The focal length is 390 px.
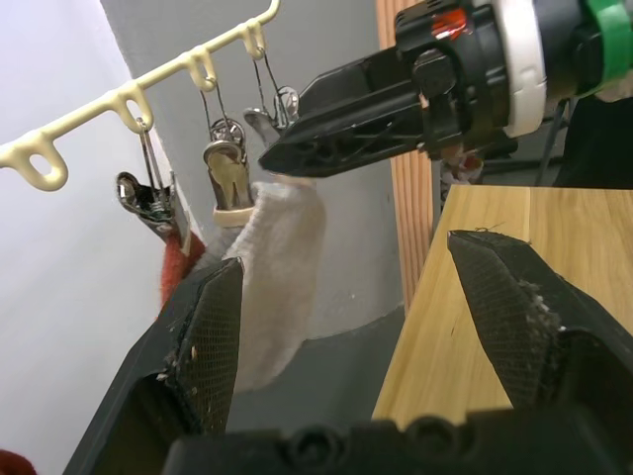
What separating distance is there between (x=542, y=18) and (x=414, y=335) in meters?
0.262

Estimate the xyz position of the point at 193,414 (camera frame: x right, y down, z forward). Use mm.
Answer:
(-22, 31, 67)

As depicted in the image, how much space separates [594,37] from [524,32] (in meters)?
0.022

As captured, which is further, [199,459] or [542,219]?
[542,219]

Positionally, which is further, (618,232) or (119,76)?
(119,76)

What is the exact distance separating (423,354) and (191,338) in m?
0.285

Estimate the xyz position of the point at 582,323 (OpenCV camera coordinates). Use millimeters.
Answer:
(41, 14, 62)

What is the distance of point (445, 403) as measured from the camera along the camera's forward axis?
0.285 m

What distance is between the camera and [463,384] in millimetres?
294

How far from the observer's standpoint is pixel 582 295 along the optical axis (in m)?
0.068

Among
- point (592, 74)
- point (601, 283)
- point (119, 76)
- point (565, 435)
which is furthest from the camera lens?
point (119, 76)

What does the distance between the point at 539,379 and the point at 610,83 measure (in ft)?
0.403

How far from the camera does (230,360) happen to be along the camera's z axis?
0.088m

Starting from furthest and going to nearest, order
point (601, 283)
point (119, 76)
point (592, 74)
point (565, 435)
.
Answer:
point (119, 76), point (601, 283), point (592, 74), point (565, 435)

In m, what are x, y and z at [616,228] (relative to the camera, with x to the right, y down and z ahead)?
(0.298, -0.008, 0.392)

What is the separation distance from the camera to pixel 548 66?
0.432ft

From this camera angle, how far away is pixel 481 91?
0.135 m

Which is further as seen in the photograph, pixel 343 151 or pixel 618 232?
pixel 618 232

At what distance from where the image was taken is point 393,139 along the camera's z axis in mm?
146

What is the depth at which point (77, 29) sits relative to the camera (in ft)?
2.516

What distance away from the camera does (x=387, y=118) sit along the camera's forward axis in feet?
0.467
